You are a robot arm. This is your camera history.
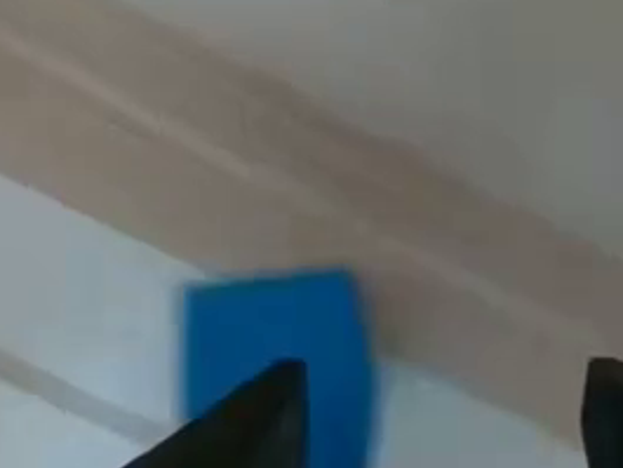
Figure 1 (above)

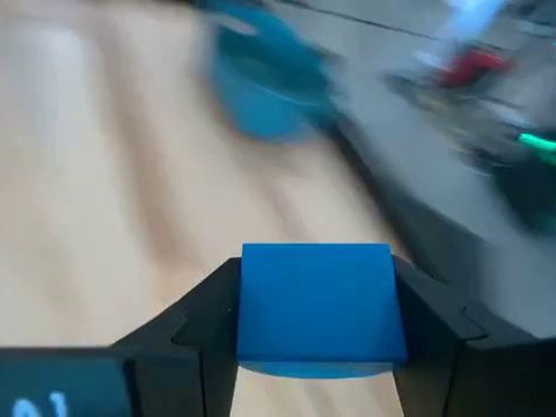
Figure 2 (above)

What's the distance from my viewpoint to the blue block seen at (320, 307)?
Around 85mm.
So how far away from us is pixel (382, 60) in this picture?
About 3134mm from the camera.
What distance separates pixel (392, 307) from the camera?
About 85mm.
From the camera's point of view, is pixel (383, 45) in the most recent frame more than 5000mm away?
nope
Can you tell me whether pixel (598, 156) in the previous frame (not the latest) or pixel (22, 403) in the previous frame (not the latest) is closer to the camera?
The nearer one is pixel (598, 156) in the previous frame (not the latest).
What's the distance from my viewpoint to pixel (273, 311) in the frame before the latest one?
I'd say 131mm.
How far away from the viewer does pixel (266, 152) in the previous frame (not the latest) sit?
Roughly 128mm.
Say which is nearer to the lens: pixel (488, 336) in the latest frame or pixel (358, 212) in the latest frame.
Pixel (488, 336) in the latest frame sits closer.
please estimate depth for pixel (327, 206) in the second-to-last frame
Pixel (327, 206) in the second-to-last frame sits about 130mm away.
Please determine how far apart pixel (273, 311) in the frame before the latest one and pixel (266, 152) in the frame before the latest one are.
Close to 27mm.
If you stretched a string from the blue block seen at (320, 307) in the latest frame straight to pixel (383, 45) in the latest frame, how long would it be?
Estimated: 3679mm.
